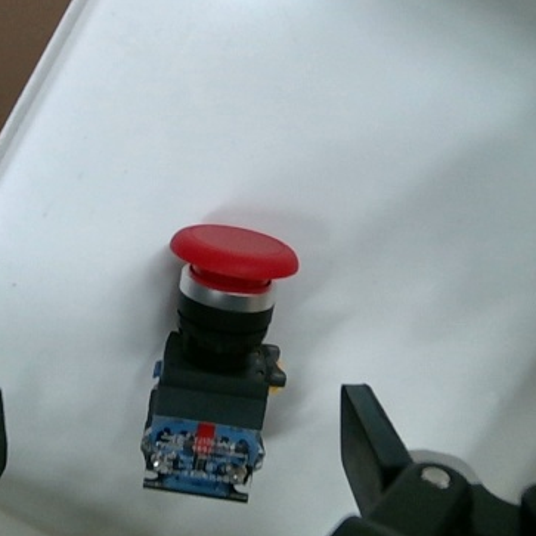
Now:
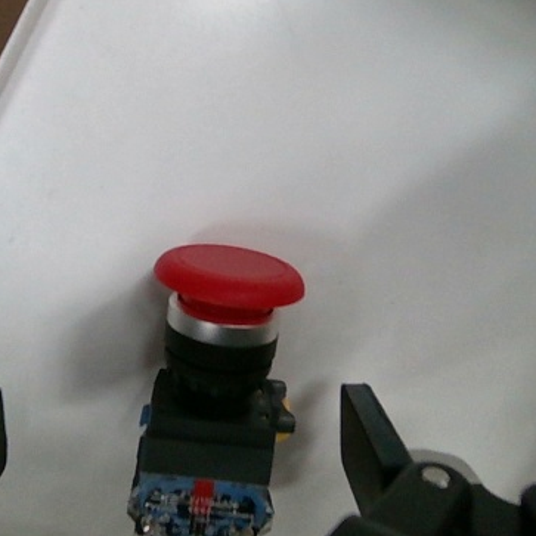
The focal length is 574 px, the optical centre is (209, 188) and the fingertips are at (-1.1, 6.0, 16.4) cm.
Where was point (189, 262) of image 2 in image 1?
[201, 238]
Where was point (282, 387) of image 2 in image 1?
[276, 350]
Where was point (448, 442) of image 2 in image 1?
[419, 407]
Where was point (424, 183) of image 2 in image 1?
[410, 179]
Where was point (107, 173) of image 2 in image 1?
[130, 159]
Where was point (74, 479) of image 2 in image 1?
[94, 420]
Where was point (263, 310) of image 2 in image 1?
[262, 282]
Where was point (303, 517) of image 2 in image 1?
[290, 461]
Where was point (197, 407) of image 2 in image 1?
[203, 362]
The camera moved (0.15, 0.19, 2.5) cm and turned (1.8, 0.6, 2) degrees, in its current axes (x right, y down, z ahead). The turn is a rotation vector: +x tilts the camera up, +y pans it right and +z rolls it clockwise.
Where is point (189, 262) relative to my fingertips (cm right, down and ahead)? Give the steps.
Match in image 1: (201, 238)
Lens distortion: small
With the camera's turn undone = (201, 238) rotated by (-1.8, -0.6, -2) degrees = (197, 257)
Shift in x = 197 - 189 = 8 px, too small to triangulate
Estimated depth ~ 15.2 cm
Right of the camera = (x - centre x) * depth / focal length = (189 - 209) * 15.2 / 574 = -0.5 cm
Down from the camera = (y - centre y) * depth / focal length = (262 - 188) * 15.2 / 574 = 2.0 cm
Offset = (right, down, depth) - fingertips = (-0.5, 2.0, 15.2) - (-1.1, 6.0, 16.4) = (0.6, -4.0, -1.2) cm
Between the fingers? no
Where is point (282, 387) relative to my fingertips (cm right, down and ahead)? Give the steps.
Match in image 1: (276, 350)
Lens distortion: small
With the camera's turn undone = (276, 350) rotated by (-1.8, -0.6, -2) degrees = (276, 367)
Shift in y = 367 - 387 = -20 px
Pixels from centre = 367 - 188 = 179 px
Depth = (focal length * move down - pixels from centre * move ahead) / shift = (574 * 0.19 - 179 * 2.5) / (-20) = (109.06 - 447.5) / (-20) = -338.44 / (-20) = 16.9 cm
Right of the camera = (x - centre x) * depth / focal length = (282 - 209) * 16.9 / 574 = 2.1 cm
Down from the camera = (y - centre y) * depth / focal length = (387 - 188) * 16.9 / 574 = 5.9 cm
Offset = (right, down, depth) - fingertips = (2.1, 5.9, 16.9) - (-1.1, 6.0, 16.4) = (3.2, -0.1, 0.5) cm
Between the fingers? maybe
